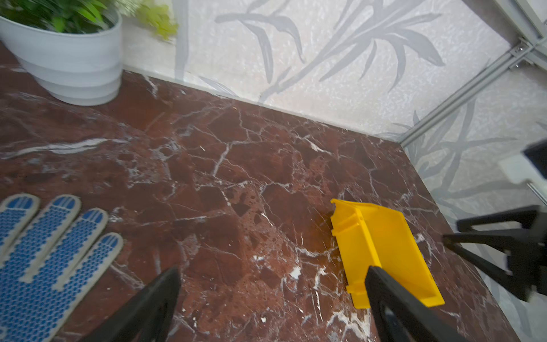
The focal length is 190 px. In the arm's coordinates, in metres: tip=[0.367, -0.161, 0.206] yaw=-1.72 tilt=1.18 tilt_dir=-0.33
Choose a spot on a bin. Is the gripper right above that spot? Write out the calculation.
Bin: pixel (384, 236)
Where the gripper would land: (206, 315)
Offset right in the picture ≈ 0.320 m
Offset up in the picture ≈ 0.125 m
Picture right, in the arm's axes = (cos(yaw), sin(yaw)) = (cos(-1.72), sin(-1.72)) = (-0.149, -0.989)
Picture up, in the arm's axes = (-sin(yaw), cos(yaw)) = (0.989, -0.149)
Move = offset right · picture right + offset up · picture up = 0.320 · (-0.149, -0.989) + 0.125 · (0.989, -0.149) = (0.076, -0.335) m
Target = tip + move = (0.367, -0.161) + (0.076, -0.335) = (0.443, -0.496) m
Distance to move = √(0.076² + (-0.335)²) = 0.344 m
Lined up (within 0.02 m)? 0.344 ≥ 0.02, so no
